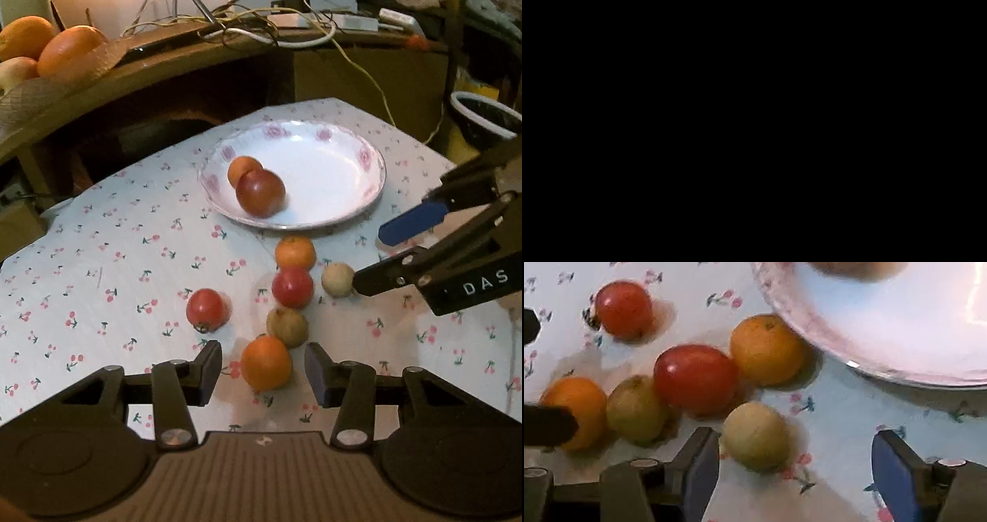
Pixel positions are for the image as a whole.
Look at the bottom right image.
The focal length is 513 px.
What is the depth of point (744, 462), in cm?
18.9
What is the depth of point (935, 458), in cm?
18.7
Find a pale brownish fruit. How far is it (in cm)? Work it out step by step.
Pixel: (754, 436)
Opposite edges: (727, 418), (790, 458)
Apparent size = sqrt((790 - 727)^2 + (458 - 418)^2) = 75 px
Physical size: about 2.9 cm
Distance from the camera = focal length * physical size / apparent size = 513 * 2.9 / 75 = 19.8 cm
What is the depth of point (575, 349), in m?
0.247
